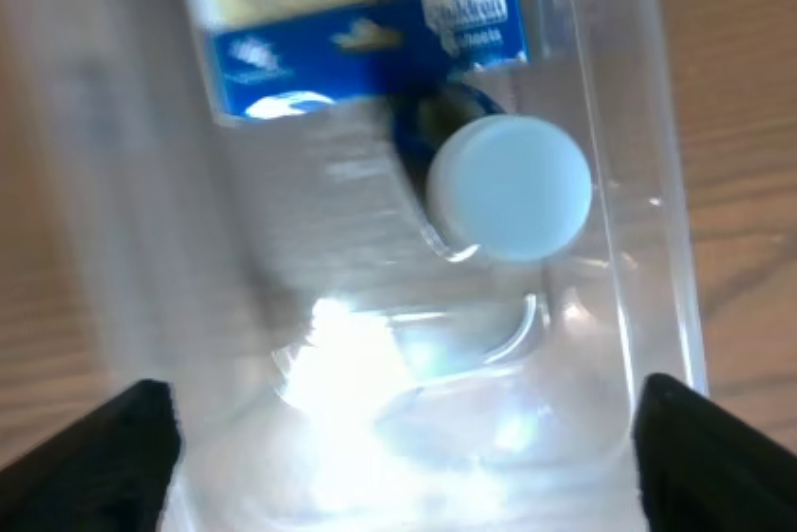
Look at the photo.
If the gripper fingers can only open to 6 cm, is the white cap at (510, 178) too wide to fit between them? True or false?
false
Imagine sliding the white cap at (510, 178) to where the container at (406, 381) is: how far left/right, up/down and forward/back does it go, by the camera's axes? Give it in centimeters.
1.7 cm to the left, 7.8 cm down, 12.6 cm forward
